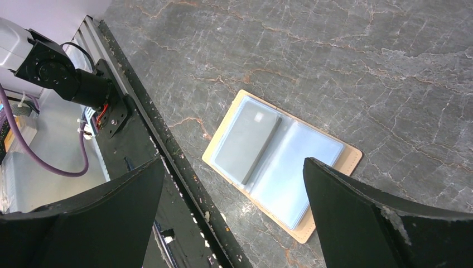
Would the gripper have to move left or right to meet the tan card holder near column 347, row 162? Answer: Right, that's it.
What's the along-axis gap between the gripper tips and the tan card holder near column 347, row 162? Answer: 0.041 m from the fingertips.
